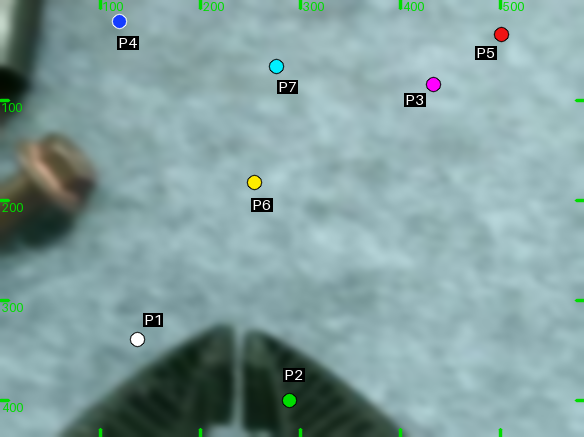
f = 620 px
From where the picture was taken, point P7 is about 15.1 centimetres away.
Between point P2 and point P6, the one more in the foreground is point P2.
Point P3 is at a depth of 14.8 centimetres.
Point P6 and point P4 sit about 5.5 centimetres from each other.
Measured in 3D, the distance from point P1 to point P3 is 9.1 centimetres.
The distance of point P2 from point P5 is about 10.1 centimetres.
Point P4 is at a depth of 15.6 centimetres.
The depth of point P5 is 15.0 centimetres.
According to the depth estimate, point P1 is 14.0 centimetres from the camera.
